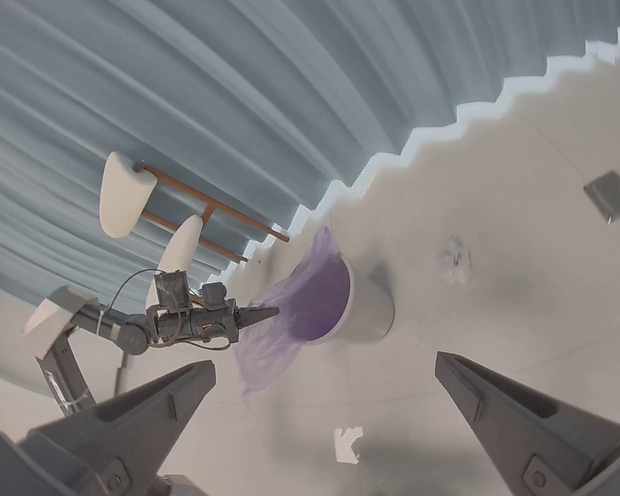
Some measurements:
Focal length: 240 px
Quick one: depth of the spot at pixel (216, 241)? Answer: roughly 47 inches
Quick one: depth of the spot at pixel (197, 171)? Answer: roughly 32 inches
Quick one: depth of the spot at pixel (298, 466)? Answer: roughly 22 inches
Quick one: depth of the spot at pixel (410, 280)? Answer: roughly 24 inches
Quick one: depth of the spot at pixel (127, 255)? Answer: roughly 48 inches
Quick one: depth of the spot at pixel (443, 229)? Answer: roughly 24 inches
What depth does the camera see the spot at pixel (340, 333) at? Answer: roughly 18 inches
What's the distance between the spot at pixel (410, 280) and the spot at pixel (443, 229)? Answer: roughly 7 inches
